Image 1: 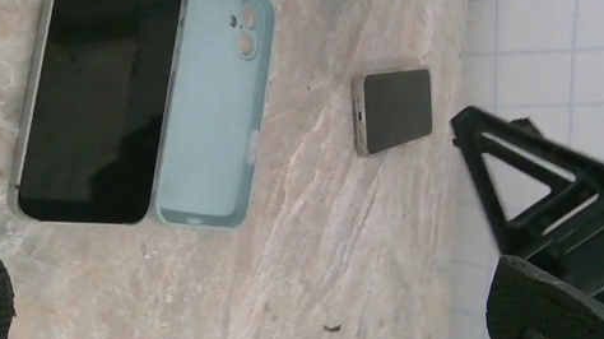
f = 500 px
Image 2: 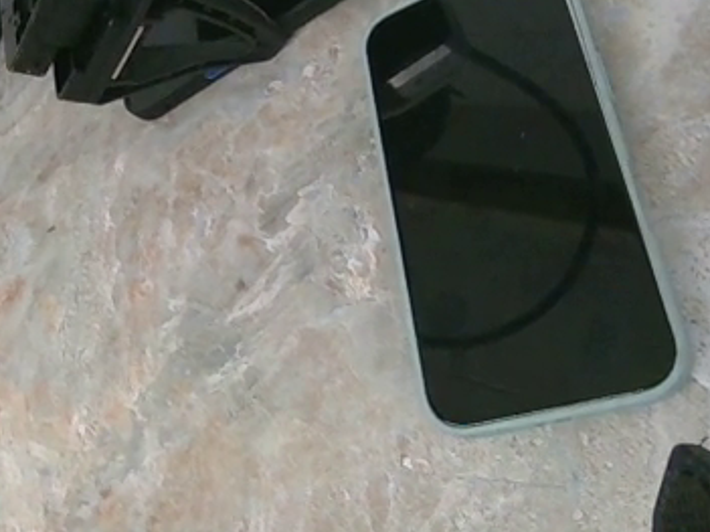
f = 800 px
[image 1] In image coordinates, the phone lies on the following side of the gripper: left.
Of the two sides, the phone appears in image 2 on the right.
